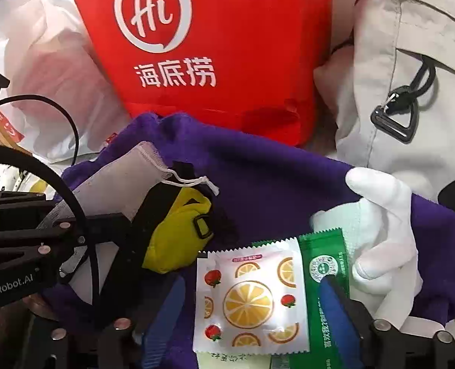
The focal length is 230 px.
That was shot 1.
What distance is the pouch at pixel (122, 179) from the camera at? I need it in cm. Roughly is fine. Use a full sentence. From where the picture was taken, the pouch at pixel (122, 179) is about 14 centimeters away.
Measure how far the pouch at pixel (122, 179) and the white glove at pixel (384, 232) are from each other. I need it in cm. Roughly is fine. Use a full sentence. The estimated distance from the white glove at pixel (384, 232) to the pouch at pixel (122, 179) is 16 centimeters.
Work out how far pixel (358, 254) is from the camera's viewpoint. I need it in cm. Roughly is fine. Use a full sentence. Seen from the camera, pixel (358, 254) lies at a depth of 11 centimeters.
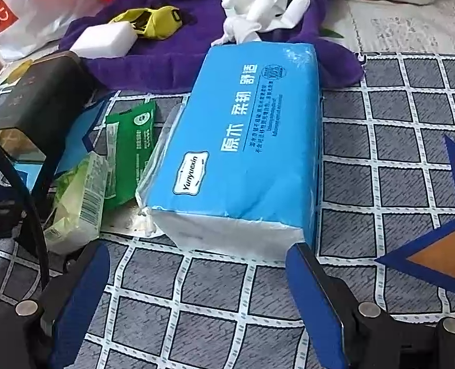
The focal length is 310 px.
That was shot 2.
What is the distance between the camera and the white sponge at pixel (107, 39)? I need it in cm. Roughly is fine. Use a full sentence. The white sponge at pixel (107, 39) appears at a camera distance of 32 centimeters.
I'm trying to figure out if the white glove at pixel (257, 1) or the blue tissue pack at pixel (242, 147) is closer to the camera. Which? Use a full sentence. Of the two, the white glove at pixel (257, 1) and the blue tissue pack at pixel (242, 147), the one nearest the camera is the blue tissue pack.
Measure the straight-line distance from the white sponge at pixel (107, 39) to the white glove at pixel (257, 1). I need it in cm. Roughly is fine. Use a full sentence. The real-world distance between the white sponge at pixel (107, 39) and the white glove at pixel (257, 1) is approximately 19 centimeters.
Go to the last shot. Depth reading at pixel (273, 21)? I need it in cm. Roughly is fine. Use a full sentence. From the look of it, pixel (273, 21) is 31 centimeters from the camera.
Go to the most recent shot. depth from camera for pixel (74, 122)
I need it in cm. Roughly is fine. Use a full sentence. Looking through the camera, pixel (74, 122) is about 32 centimeters away.
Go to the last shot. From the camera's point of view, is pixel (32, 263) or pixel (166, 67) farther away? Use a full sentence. Of pixel (166, 67) and pixel (32, 263), the more remote from the camera is pixel (166, 67).
